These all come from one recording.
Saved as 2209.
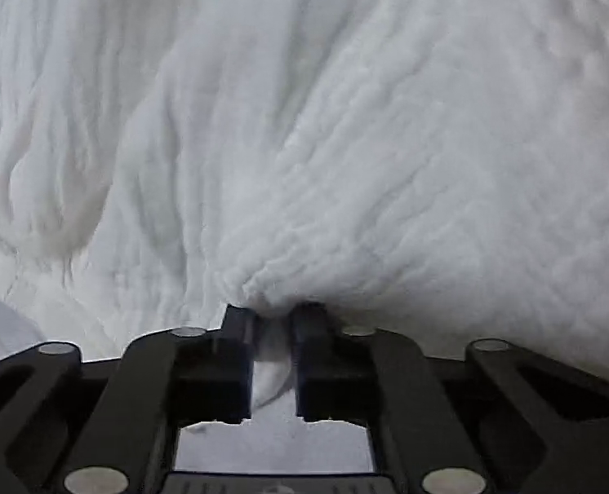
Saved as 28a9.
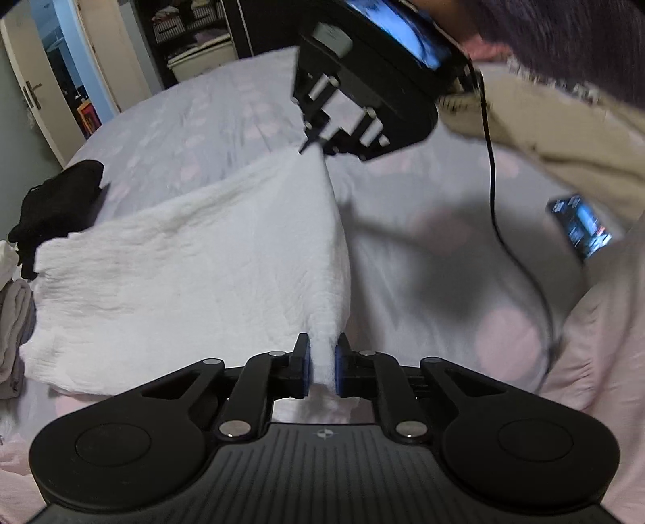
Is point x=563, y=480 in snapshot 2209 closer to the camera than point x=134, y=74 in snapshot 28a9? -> Yes.
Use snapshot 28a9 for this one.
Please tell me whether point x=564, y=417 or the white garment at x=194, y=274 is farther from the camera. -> The white garment at x=194, y=274.
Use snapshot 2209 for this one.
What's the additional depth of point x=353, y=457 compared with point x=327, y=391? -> 5.5cm.
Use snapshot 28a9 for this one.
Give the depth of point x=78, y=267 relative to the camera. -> 28.1cm.
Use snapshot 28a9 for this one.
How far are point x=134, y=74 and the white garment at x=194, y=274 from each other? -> 353.6cm.
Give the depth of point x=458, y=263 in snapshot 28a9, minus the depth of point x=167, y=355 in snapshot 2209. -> 18.6cm.
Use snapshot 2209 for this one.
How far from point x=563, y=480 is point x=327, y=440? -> 10.6cm.
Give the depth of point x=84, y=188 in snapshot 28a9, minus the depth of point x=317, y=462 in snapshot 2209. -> 27.0cm.
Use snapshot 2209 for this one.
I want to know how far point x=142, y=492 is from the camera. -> 6.2cm.
